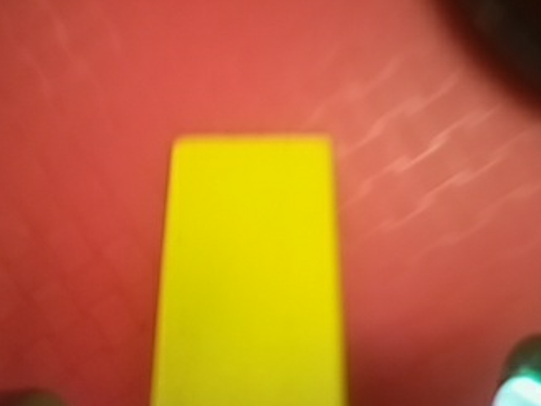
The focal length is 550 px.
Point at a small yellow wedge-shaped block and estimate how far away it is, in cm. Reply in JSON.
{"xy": [248, 385], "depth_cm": 8.2}
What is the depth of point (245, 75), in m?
0.10
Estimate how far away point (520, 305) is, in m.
0.10
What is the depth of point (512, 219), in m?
0.10
